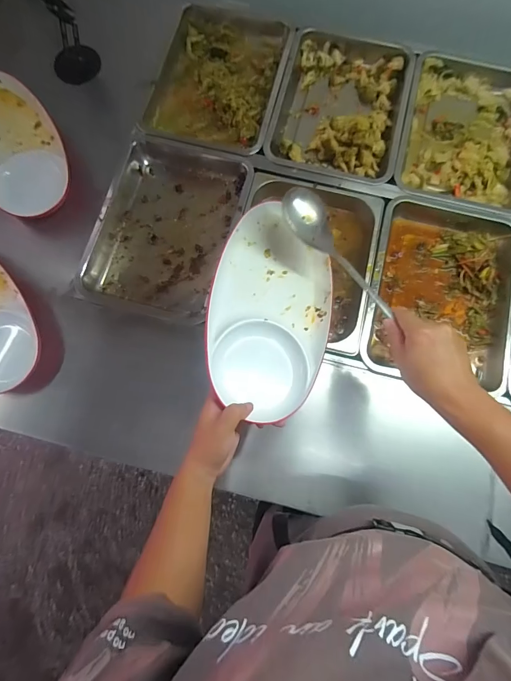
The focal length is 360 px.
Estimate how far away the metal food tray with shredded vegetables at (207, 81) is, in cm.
76.9
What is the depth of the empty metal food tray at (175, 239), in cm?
70.3
